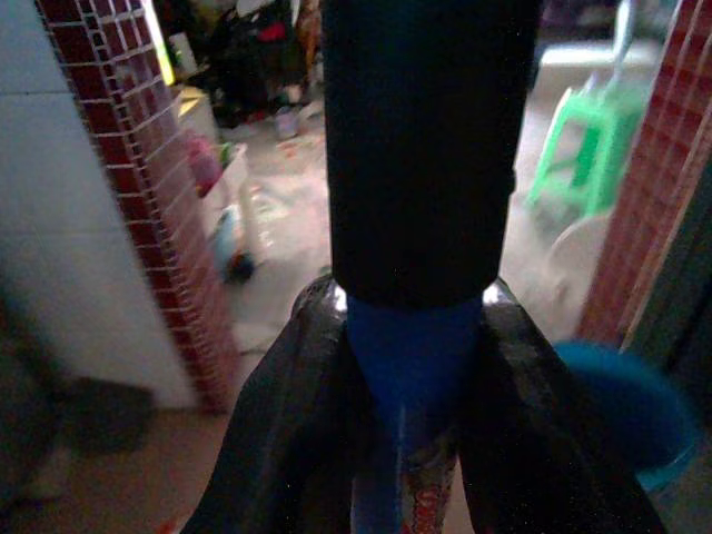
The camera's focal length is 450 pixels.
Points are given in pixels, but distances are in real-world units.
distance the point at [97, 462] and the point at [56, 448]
84 mm
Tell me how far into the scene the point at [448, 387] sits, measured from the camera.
70 mm
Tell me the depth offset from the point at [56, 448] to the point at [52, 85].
-305 mm
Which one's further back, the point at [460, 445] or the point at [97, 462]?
The point at [97, 462]
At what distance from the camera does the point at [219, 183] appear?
1141 mm
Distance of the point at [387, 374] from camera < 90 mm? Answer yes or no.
Yes
